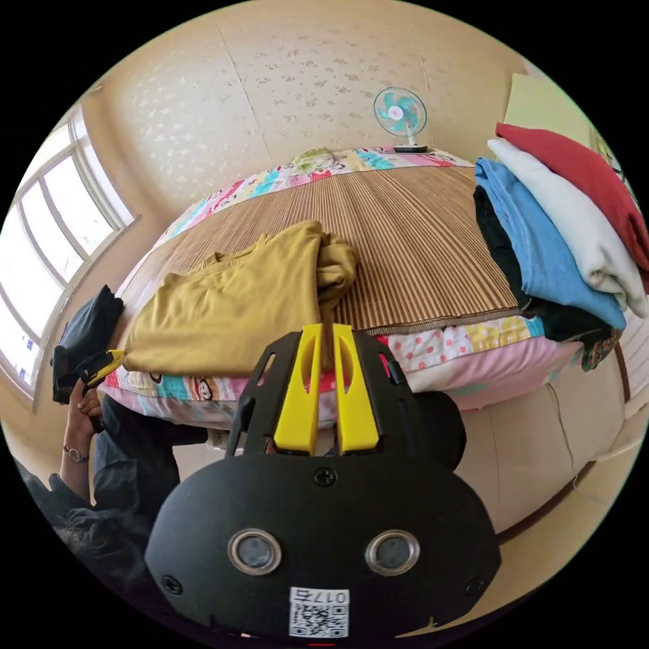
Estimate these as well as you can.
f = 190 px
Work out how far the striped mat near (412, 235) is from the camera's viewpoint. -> ~330 mm.
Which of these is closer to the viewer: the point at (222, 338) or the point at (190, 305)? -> The point at (222, 338).
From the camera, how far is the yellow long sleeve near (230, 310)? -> ~273 mm.
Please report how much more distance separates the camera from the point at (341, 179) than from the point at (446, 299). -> ~378 mm.
